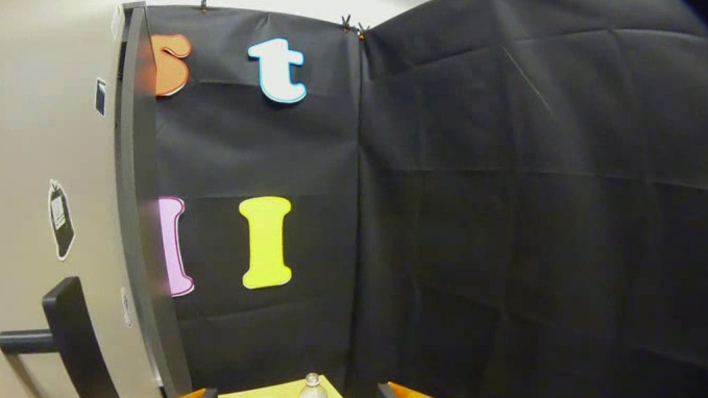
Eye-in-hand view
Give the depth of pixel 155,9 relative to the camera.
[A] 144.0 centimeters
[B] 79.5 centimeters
B
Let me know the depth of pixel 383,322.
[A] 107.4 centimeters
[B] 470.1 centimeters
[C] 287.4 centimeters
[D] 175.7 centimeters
A
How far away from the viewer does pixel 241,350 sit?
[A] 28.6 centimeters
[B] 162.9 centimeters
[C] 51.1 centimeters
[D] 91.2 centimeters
D
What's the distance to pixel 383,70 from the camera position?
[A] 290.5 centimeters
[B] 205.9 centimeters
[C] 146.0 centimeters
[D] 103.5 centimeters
D
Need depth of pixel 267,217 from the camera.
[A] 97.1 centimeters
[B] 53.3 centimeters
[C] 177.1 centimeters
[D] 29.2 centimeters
A
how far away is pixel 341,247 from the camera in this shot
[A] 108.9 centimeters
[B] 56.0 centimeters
A
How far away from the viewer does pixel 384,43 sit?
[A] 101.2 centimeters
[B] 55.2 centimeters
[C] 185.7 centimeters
A
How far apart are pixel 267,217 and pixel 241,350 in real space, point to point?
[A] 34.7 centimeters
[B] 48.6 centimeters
B
